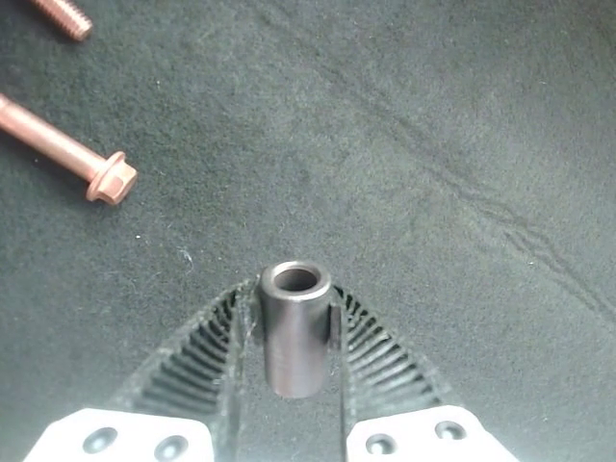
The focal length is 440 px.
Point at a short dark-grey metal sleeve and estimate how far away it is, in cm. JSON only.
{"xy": [295, 338], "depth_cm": 11.9}
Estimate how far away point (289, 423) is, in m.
0.199
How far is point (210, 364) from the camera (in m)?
0.095
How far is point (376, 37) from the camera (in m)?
0.217
